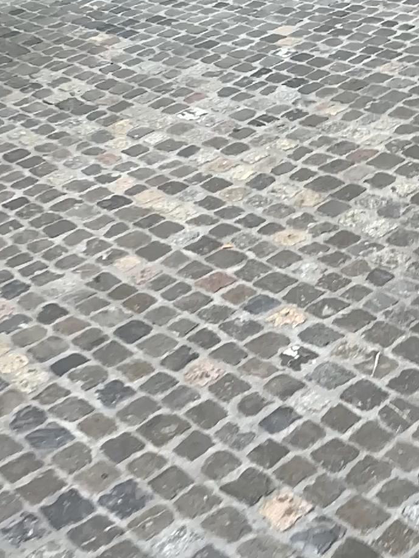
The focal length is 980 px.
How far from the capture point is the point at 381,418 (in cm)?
218

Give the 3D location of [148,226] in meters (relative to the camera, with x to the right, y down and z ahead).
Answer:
(-0.20, -0.17, 3.18)

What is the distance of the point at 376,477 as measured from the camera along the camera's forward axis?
2018 mm

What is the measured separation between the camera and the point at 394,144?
340cm

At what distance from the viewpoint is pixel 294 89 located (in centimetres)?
399

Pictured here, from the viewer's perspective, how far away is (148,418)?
2323 millimetres

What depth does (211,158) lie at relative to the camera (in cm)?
354

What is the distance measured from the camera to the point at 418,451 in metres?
2.07

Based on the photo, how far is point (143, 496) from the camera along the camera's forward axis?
6.86 feet

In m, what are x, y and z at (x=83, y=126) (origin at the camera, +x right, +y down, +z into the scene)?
(-0.50, -0.61, 4.02)

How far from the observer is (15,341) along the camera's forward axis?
2.72 m

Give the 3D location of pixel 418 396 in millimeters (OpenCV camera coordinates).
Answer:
(482, 270, 2229)

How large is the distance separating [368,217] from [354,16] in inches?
78.5
